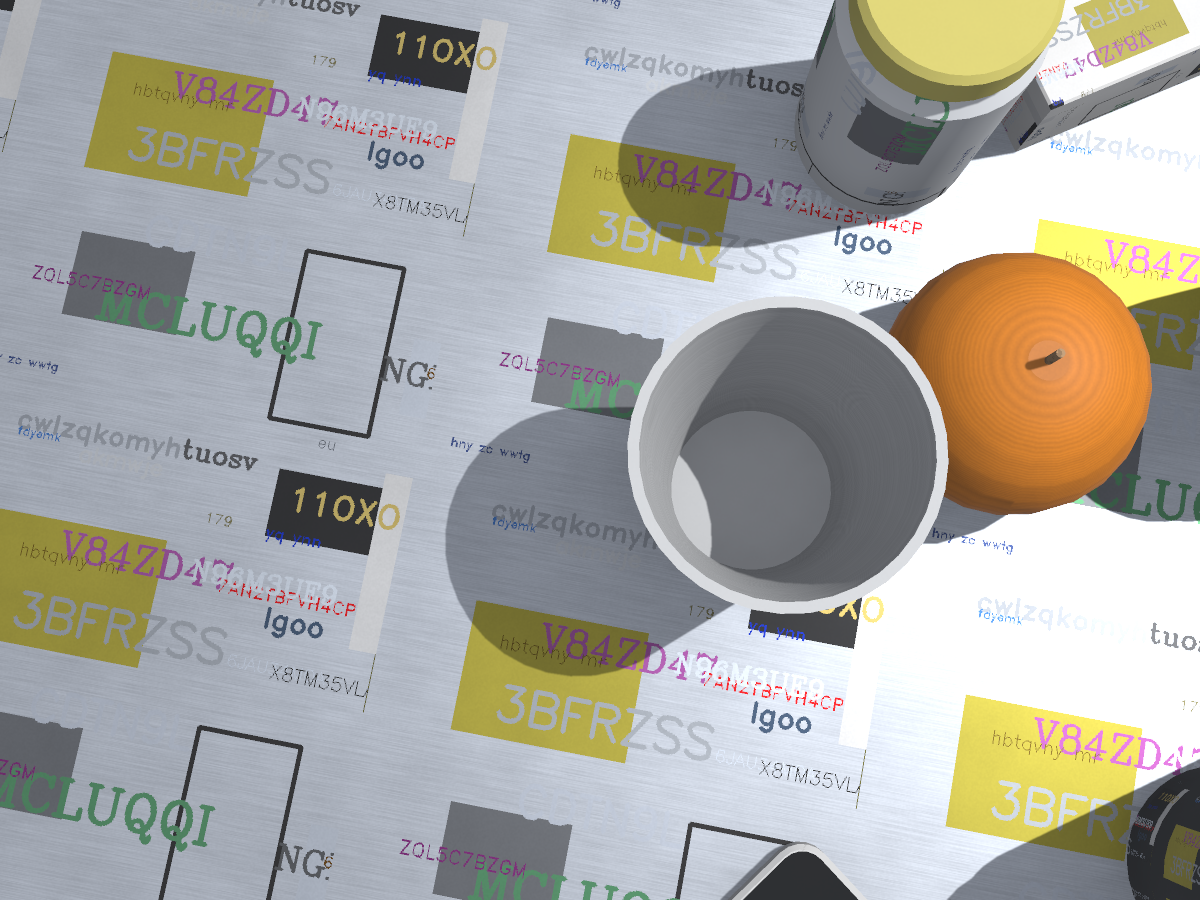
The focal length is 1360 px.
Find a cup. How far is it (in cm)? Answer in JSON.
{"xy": [787, 455], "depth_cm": 44.8}
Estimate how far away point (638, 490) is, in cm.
35.3
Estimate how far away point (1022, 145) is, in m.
0.46
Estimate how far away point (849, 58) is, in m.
0.37
